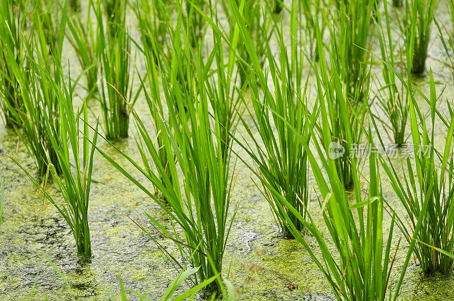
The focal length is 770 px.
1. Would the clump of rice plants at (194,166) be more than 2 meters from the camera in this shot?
No
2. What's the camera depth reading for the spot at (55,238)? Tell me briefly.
I'd say 1.55 meters.
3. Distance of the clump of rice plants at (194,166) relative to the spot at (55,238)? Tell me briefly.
Close to 0.41 meters.
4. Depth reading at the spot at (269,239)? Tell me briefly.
Depth: 1.53 meters.
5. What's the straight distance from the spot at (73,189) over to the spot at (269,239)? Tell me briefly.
It comes to 0.40 meters.
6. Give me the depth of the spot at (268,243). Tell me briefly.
About 1.52 meters from the camera.
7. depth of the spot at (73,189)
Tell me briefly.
The camera is 1.45 meters from the spot at (73,189).
